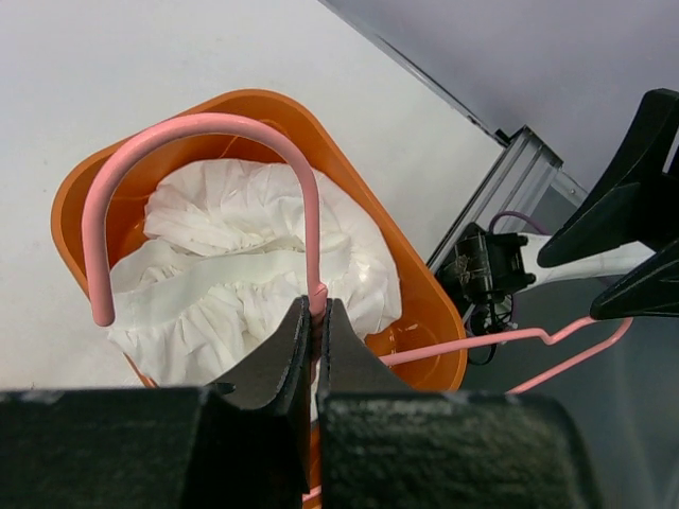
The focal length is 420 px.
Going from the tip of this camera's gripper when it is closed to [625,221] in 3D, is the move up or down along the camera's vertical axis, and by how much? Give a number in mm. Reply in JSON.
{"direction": "up", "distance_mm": 42}

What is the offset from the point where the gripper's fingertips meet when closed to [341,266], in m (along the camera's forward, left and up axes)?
(0.277, -0.009, 0.009)

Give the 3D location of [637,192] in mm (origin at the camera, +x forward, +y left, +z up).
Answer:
(258, -188, 42)

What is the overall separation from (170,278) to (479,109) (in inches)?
25.06

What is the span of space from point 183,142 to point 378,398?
47.4 centimetres

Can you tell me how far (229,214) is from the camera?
415 millimetres

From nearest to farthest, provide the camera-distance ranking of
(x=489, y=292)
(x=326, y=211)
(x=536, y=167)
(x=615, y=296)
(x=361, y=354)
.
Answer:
(x=361, y=354) < (x=615, y=296) < (x=326, y=211) < (x=489, y=292) < (x=536, y=167)

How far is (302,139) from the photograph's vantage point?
0.474 metres

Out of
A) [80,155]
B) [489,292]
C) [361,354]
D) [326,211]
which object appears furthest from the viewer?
[80,155]

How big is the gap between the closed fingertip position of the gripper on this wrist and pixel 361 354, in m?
0.058

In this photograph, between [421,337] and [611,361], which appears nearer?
[421,337]

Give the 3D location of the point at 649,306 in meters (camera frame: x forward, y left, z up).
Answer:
(0.233, -0.176, -0.027)

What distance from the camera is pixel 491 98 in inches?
28.32

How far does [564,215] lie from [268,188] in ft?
1.786

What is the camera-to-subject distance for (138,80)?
59.3 centimetres

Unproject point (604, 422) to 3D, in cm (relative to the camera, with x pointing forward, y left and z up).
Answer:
(62.7, -40.6, -24.9)

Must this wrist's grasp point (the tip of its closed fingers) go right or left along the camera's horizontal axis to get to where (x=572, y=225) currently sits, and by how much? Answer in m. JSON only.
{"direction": "right", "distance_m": 0.155}

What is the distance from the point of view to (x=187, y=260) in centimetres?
38.7

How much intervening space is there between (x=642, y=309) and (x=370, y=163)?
0.466m

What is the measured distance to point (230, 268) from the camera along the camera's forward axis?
40.2 centimetres

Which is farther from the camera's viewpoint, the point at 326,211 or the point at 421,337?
the point at 421,337

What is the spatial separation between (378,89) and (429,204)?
0.211 metres

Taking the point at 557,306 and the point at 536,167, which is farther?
the point at 536,167

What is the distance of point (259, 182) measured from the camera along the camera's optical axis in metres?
0.428

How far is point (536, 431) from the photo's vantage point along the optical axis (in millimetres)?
32

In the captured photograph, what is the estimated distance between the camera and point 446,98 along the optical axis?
743mm

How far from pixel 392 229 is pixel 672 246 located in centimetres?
25.4
